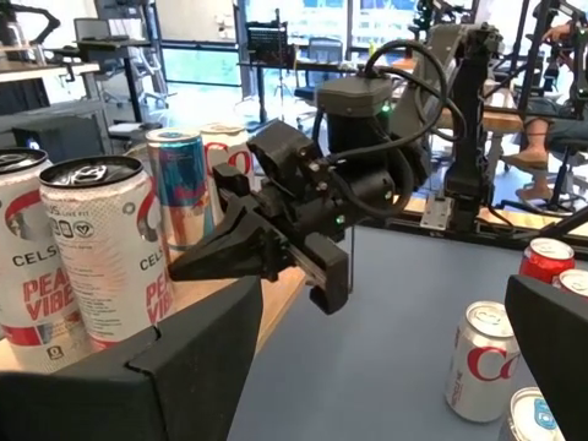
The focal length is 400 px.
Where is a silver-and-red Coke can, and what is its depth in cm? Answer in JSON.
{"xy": [479, 387], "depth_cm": 41.0}
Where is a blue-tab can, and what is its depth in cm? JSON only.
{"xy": [177, 154], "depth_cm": 38.5}
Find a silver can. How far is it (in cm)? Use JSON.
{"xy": [531, 424], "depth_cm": 29.0}
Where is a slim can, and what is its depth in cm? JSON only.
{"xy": [97, 191], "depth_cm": 23.1}
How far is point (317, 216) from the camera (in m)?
0.326
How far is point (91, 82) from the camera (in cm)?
347.8
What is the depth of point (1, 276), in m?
0.252
